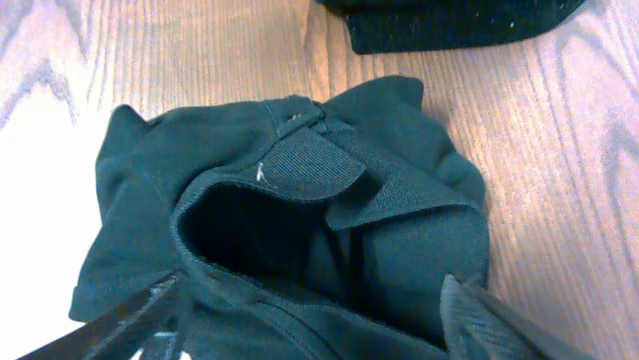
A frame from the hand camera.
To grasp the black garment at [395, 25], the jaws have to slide right.
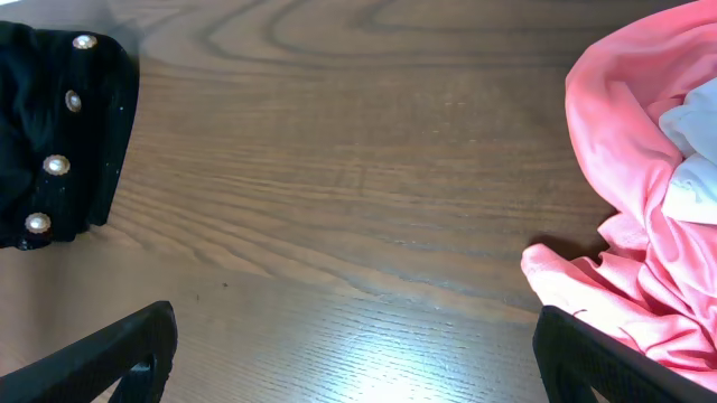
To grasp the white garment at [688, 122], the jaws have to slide right.
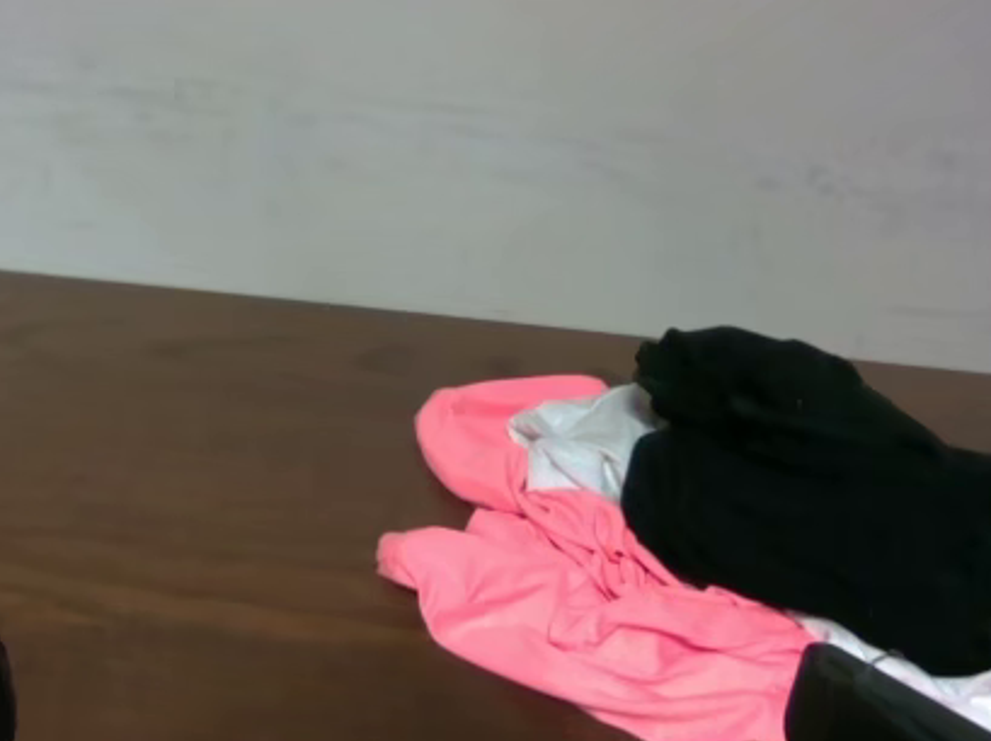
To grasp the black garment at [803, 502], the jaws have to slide right.
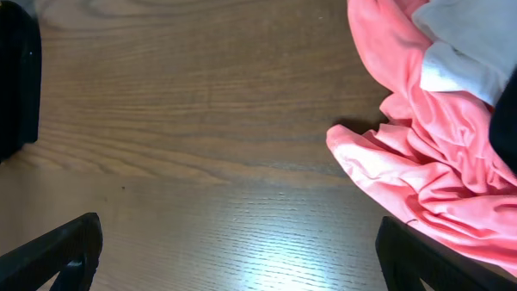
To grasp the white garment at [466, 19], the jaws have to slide right.
